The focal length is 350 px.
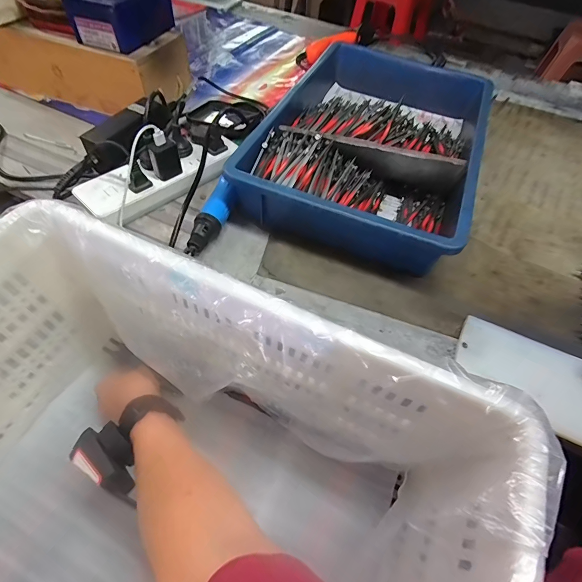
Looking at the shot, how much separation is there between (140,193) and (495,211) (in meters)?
0.498

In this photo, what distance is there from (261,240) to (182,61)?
406 millimetres

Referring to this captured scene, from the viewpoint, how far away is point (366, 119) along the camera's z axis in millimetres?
522

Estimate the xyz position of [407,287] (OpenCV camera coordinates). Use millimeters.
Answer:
(142, -4, 427)

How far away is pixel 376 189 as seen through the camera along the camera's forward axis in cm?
49.3

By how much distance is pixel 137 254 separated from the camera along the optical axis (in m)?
0.324

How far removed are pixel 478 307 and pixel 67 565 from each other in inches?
20.77

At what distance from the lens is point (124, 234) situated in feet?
1.080

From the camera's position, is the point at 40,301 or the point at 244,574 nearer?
the point at 244,574

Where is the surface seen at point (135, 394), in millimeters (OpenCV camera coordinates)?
(-172, 115, 389)

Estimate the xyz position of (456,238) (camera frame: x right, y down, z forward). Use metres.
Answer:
(0.174, -0.055, 0.369)

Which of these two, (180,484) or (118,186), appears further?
(118,186)

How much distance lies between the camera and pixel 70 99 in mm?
617

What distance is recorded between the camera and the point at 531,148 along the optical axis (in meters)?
0.627

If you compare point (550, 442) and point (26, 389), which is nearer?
point (550, 442)

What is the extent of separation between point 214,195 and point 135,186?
10.4cm

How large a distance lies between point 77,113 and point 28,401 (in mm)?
485

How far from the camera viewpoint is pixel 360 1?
83.76 inches

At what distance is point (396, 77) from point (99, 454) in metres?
0.752

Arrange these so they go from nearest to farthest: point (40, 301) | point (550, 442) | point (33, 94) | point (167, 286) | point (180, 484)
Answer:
point (550, 442)
point (180, 484)
point (167, 286)
point (40, 301)
point (33, 94)

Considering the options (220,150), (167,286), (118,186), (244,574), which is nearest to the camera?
(244,574)

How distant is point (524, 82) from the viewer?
0.781 m

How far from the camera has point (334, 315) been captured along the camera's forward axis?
400mm
